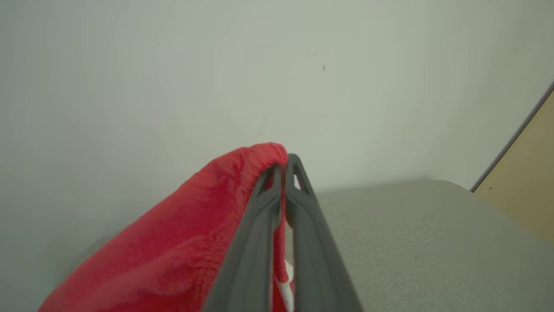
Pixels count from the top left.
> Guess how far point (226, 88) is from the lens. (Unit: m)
Looks like 0.329 metres.
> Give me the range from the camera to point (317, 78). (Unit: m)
Looks like 0.386 metres.
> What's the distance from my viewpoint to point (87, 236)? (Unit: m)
Maybe 0.323 metres.
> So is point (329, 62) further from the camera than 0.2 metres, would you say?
yes
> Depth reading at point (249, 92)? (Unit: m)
Maybe 0.348 metres.
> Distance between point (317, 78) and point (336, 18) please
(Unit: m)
It comes to 0.087 metres.
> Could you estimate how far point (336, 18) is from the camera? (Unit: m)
Its depth is about 0.355 metres.
